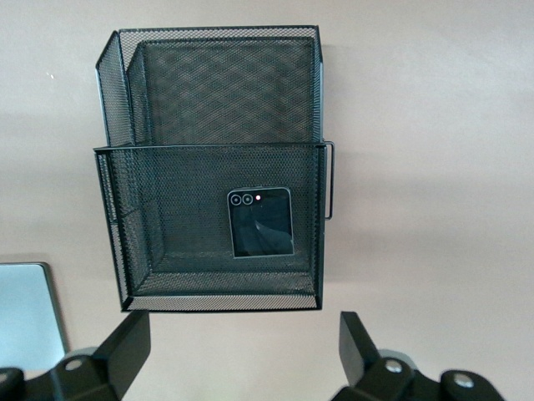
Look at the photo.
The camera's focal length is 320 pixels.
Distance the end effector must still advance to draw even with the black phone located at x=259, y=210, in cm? 21.0 cm.
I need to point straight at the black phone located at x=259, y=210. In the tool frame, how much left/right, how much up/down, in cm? 0.1 cm to the right, 2.5 cm up.
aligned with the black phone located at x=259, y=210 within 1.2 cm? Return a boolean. False
